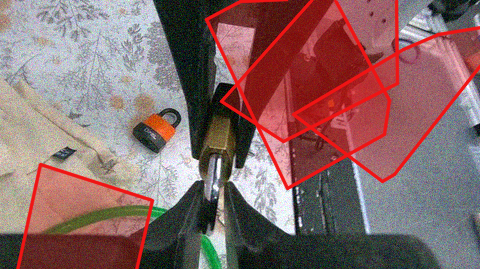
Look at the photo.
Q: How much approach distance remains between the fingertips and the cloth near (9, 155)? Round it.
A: 4 in
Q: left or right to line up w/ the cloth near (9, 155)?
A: left
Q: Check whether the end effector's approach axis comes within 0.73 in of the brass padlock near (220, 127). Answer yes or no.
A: no
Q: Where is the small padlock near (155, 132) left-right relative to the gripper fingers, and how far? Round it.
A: left: 3 in
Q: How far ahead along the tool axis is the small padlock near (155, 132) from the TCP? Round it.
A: 7 in
